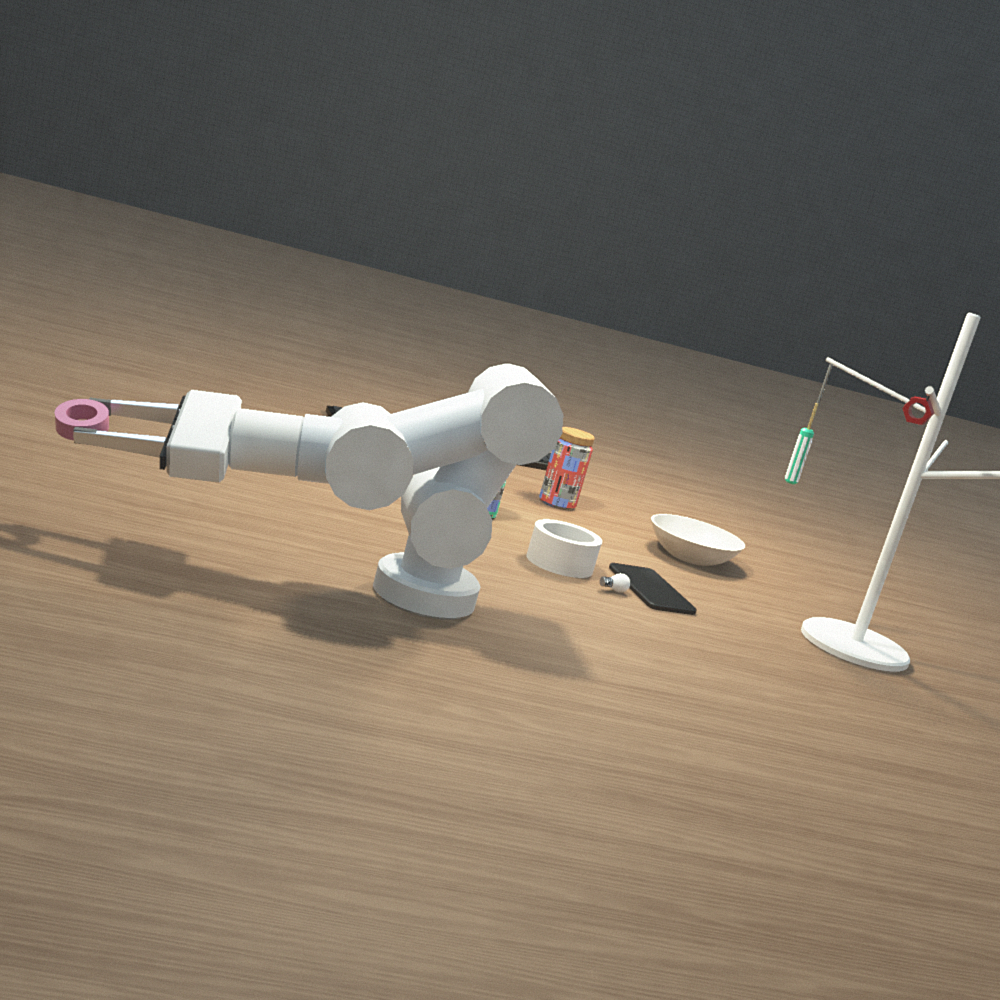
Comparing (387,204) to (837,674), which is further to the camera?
(387,204)

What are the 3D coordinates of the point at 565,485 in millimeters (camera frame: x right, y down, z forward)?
(107, -24, 2011)

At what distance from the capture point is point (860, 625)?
1700mm

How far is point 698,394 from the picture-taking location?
3812mm

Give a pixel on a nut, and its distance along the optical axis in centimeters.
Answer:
(908, 410), 155.8 centimeters

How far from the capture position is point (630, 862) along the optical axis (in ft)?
3.286

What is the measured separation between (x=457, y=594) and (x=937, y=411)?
68.4 centimetres

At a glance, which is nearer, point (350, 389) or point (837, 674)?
point (837, 674)

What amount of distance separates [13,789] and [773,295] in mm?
4524

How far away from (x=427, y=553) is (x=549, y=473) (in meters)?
0.661

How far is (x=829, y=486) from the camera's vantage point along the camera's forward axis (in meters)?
2.879

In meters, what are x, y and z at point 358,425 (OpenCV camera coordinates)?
(-0.149, -0.078, 1.299)

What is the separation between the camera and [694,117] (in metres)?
4.809

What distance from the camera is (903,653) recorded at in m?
1.707

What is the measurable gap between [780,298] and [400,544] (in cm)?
373.9

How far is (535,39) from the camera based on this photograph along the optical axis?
4.681 meters

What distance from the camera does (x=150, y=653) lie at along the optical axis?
1136 millimetres

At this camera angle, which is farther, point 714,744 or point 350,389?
point 350,389
